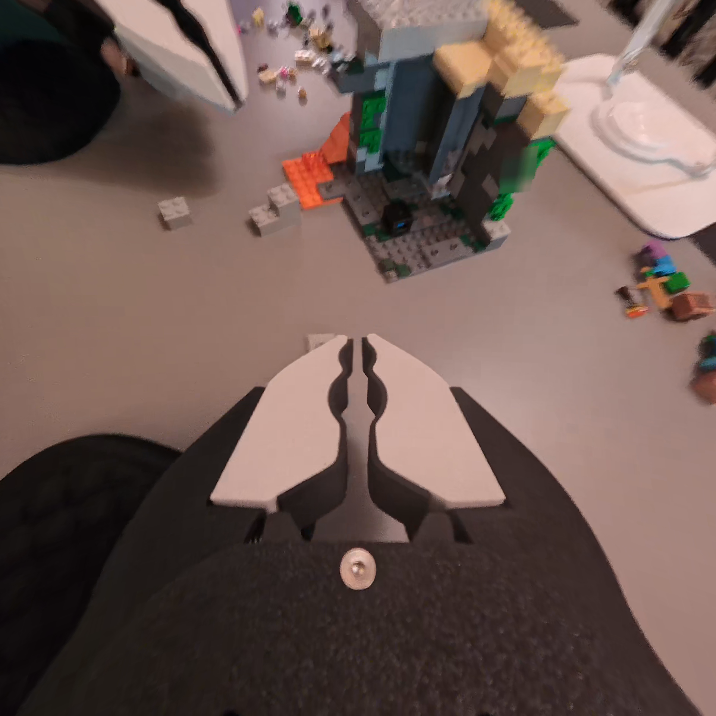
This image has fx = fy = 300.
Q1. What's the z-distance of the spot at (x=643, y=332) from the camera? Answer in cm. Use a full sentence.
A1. The distance between the lens and the spot at (x=643, y=332) is 21.6 cm.

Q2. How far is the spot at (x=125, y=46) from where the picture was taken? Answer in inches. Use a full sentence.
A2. From where the picture was taken, the spot at (x=125, y=46) is about 6.0 in away.

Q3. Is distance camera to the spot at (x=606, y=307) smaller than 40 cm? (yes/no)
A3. yes

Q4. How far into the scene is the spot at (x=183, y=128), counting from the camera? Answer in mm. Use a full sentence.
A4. Looking through the camera, the spot at (x=183, y=128) is about 242 mm away.

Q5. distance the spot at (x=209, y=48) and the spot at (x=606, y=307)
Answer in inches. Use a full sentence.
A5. The segment joining the spot at (x=209, y=48) and the spot at (x=606, y=307) has a length of 11.7 in.

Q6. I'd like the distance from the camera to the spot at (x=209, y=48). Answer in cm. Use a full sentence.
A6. The camera is separated from the spot at (x=209, y=48) by 15.9 cm.

